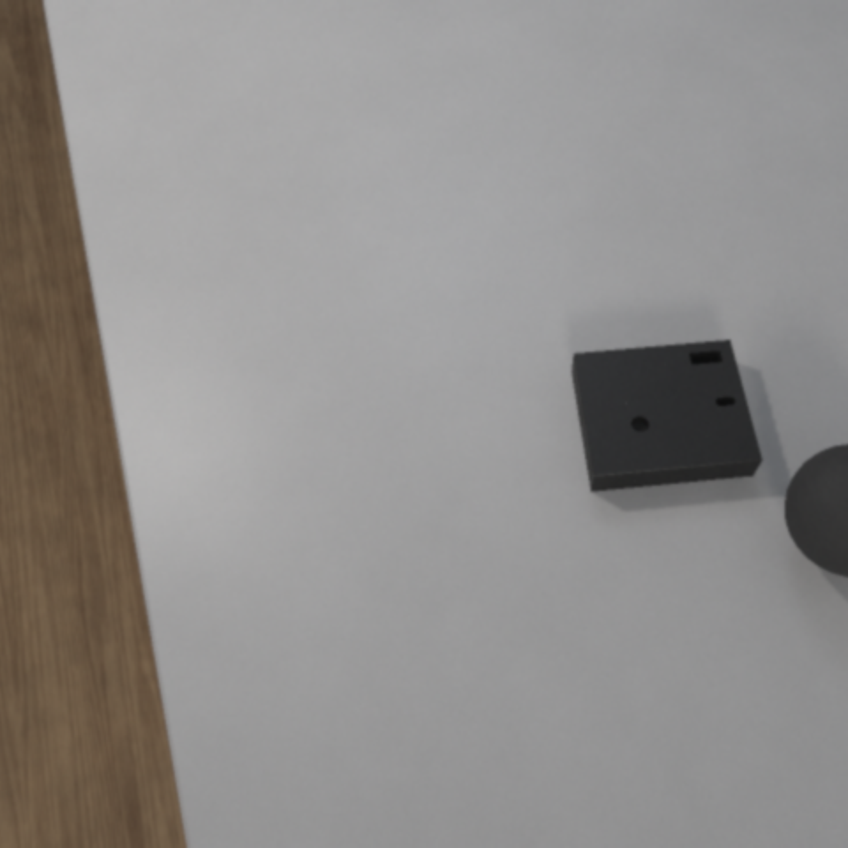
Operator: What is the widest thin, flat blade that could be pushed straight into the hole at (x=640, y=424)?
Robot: 0.8 centimetres
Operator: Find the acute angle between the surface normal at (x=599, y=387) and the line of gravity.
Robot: 0°
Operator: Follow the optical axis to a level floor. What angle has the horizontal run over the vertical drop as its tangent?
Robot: 28°
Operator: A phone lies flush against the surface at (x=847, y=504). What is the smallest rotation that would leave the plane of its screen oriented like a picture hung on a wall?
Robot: 60°
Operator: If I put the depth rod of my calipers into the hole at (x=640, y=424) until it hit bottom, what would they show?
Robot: 0.5 centimetres
